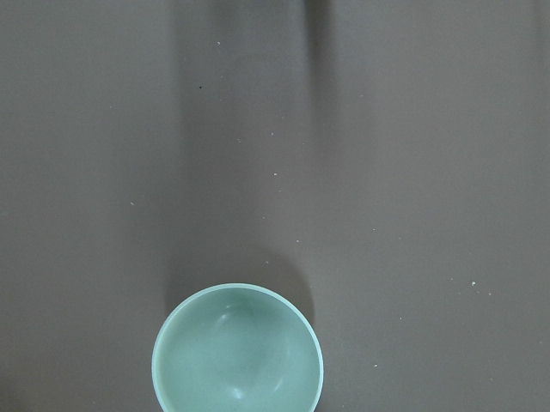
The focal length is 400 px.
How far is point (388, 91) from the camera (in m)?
0.356
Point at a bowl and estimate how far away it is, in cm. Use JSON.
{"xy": [235, 349], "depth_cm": 36.4}
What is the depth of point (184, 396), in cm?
33.2
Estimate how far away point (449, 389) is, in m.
0.359
